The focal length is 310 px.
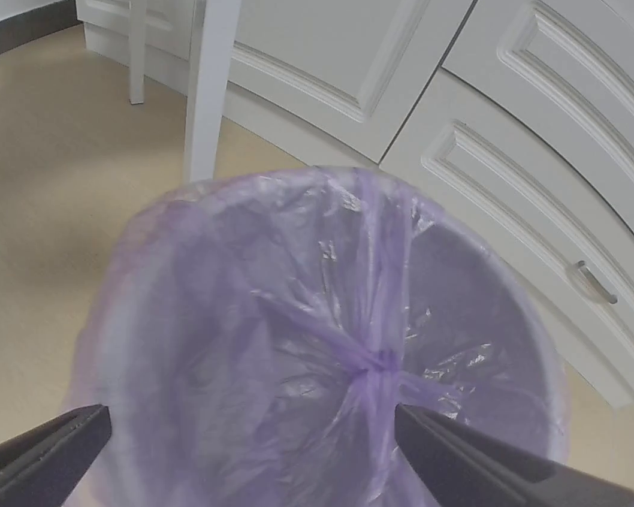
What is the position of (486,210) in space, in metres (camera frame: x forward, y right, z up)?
(0.462, 0.263, 0.065)

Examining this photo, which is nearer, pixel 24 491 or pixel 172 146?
pixel 24 491

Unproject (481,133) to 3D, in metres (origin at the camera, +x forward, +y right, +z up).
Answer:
(0.395, 0.227, 0.158)

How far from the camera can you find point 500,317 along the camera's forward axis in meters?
0.18

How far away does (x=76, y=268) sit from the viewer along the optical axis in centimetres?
31.2

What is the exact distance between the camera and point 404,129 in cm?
44.3

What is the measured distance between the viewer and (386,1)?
33.2 cm

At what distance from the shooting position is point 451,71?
1.179 ft

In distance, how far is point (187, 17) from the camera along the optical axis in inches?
17.28

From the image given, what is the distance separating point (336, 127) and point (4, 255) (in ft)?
1.73

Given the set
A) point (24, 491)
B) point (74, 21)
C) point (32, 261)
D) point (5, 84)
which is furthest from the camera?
point (74, 21)

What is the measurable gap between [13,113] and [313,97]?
59.0cm

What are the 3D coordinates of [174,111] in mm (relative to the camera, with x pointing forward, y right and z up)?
(544, -273, 289)

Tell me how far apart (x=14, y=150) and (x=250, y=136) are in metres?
0.44

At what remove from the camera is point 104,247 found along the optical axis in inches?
13.49

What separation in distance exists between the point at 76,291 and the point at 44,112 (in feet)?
1.40

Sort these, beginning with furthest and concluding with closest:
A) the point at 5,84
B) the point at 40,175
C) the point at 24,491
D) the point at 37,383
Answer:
the point at 5,84
the point at 40,175
the point at 37,383
the point at 24,491

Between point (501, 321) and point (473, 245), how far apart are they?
0.05 metres

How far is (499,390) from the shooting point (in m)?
0.17

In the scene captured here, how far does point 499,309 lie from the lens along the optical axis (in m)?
0.18

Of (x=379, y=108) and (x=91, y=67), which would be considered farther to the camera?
(x=91, y=67)

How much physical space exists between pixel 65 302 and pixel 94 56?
27.10 inches

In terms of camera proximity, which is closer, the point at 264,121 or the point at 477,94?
the point at 477,94
